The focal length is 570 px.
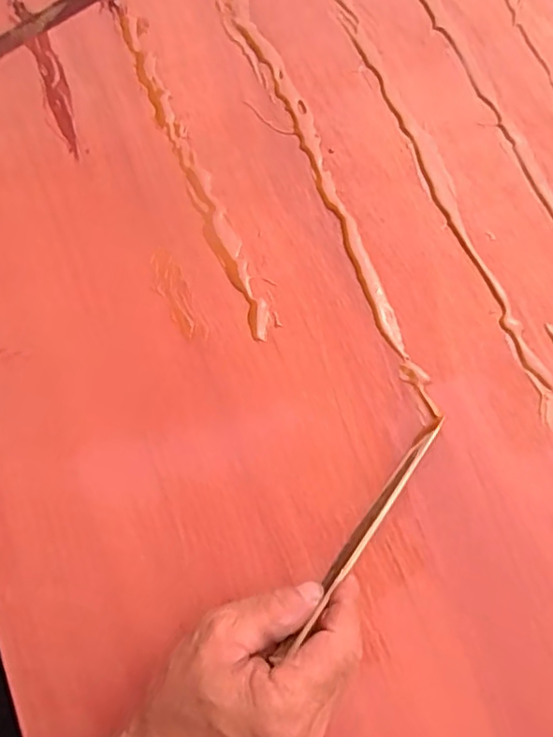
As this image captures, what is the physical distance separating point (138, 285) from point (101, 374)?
69 millimetres

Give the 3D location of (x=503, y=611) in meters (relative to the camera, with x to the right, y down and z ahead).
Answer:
(0.140, 0.149, 0.354)

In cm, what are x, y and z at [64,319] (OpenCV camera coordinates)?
(-15.4, -3.7, 41.2)

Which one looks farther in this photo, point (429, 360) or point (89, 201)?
point (89, 201)

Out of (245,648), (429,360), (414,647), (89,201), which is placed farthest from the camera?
(89,201)

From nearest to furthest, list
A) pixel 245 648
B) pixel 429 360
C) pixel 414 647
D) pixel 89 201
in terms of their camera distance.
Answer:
pixel 245 648, pixel 414 647, pixel 429 360, pixel 89 201

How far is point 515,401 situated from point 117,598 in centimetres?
28.9

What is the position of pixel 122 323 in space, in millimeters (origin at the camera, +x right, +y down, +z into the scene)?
(-111, -33, 408)

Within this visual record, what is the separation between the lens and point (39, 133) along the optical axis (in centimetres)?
44.3

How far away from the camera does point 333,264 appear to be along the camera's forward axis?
41.0 centimetres

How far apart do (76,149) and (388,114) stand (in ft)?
0.81

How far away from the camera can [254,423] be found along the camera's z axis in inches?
15.29

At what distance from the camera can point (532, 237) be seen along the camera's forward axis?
16.14 inches

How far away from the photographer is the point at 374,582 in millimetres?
362

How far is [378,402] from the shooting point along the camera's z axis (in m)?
0.39

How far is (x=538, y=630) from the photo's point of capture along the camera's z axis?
0.35 m

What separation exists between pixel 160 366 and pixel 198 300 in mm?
55

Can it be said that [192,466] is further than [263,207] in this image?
No

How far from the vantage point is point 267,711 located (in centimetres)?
26.2

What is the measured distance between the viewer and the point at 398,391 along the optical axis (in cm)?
38.6

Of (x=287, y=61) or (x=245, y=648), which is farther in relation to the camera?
(x=287, y=61)

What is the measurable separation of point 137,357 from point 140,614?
0.17 meters

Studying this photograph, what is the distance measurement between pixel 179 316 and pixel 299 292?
0.09 metres
